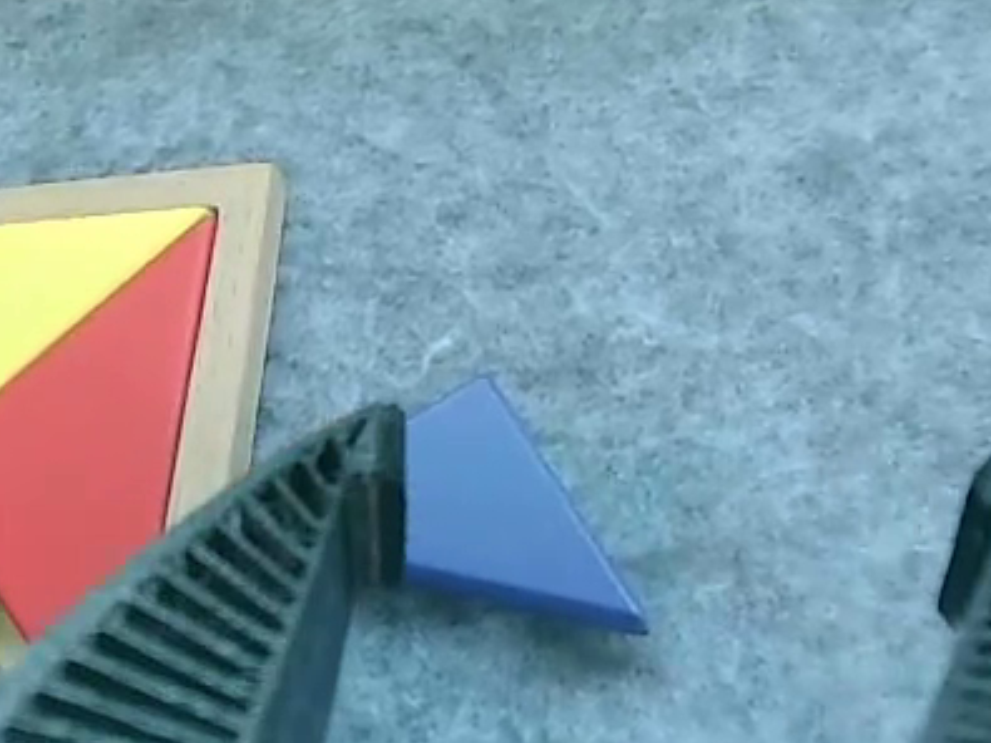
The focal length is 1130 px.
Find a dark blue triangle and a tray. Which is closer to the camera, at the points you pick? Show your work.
Dark blue triangle: pixel (498, 510), depth ≈ 17.2 cm
Tray: pixel (249, 274), depth ≈ 20.6 cm
Depths: 17.2 < 20.6
Closer to the camera: dark blue triangle
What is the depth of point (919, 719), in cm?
15.5
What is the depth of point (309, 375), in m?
0.203
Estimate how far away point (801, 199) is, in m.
0.202
